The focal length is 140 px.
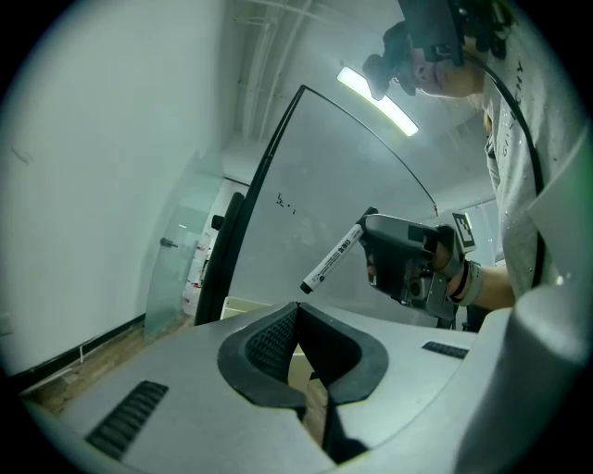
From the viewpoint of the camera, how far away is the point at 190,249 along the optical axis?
6.098 feet

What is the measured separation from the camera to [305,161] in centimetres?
32.2

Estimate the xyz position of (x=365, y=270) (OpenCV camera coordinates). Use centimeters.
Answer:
(18.3, 9.3, 34.6)

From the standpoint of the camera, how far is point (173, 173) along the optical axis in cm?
120.3

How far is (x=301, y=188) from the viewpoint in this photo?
0.991 ft

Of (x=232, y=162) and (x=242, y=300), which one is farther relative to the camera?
(x=232, y=162)

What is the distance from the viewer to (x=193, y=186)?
5.348ft

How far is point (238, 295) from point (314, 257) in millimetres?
162

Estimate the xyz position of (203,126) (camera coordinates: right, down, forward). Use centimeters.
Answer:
(-125.2, -147.8, 138.4)

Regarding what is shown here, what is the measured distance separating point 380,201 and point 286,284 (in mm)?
416

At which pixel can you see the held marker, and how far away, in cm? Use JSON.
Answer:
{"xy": [334, 260], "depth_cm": 16.8}

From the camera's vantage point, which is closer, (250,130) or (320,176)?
(320,176)

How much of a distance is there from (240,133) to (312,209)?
3218mm

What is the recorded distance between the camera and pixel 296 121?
34.2cm

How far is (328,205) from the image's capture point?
1.070 ft

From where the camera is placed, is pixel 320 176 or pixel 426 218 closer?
pixel 320 176

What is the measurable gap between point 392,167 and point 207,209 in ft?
8.258

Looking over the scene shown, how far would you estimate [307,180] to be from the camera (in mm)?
313
